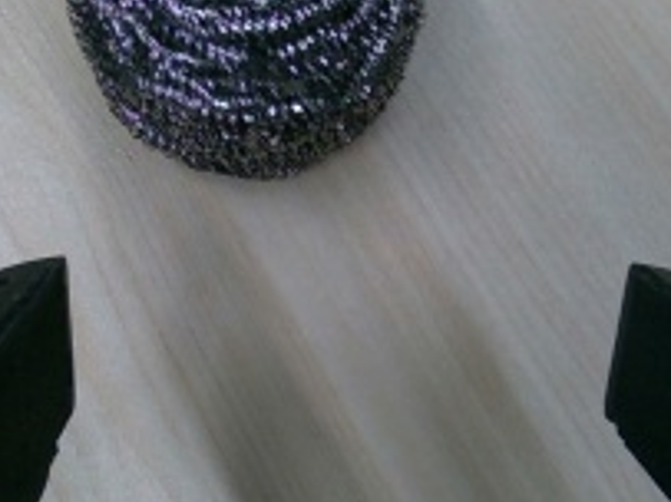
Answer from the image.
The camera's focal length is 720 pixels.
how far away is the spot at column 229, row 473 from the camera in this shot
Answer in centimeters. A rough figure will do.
13 centimeters

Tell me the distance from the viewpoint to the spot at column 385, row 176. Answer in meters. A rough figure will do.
0.14 meters

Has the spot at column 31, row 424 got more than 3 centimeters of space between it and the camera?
yes

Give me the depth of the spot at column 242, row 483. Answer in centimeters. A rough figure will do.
13 centimeters

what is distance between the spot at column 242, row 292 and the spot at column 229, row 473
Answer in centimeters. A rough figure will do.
3 centimeters

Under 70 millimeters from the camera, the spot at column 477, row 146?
no

